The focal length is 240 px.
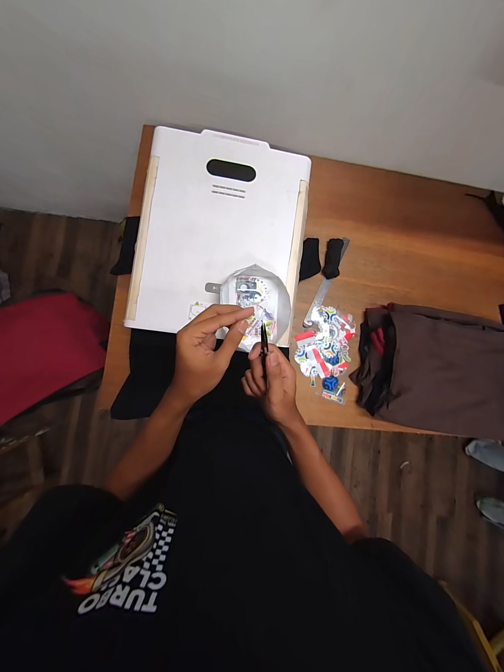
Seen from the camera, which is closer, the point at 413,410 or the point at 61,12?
the point at 413,410

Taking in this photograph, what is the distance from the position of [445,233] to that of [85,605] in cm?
120.4

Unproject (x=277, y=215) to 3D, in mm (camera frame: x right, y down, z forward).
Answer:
(64, -308, 609)

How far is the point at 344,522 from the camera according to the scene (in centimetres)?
37.3

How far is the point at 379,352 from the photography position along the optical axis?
730 mm

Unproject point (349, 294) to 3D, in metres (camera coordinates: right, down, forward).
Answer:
(0.326, -0.138, 0.795)

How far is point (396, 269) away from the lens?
31.64 inches

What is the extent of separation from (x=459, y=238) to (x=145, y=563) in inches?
46.68

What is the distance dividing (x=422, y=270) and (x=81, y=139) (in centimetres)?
191.4

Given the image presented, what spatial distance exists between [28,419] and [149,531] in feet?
5.22

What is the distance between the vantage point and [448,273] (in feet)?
2.69

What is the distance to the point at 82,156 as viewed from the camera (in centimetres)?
142.8

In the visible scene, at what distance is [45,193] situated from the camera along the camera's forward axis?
56.10 inches

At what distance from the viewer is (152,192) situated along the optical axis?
1.899 ft

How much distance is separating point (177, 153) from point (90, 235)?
1.29 meters

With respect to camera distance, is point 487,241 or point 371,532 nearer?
point 487,241

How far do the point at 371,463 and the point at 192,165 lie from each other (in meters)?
1.88

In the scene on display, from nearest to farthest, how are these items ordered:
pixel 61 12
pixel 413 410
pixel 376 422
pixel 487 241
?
pixel 413 410 → pixel 376 422 → pixel 487 241 → pixel 61 12

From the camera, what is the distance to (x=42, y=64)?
1165 millimetres

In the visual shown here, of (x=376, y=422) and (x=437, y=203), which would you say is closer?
(x=376, y=422)

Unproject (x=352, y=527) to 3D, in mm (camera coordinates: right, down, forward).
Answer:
(158, 299, 373)

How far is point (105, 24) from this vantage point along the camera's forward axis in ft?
4.11

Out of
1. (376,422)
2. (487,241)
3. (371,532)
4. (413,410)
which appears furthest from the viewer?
(371,532)
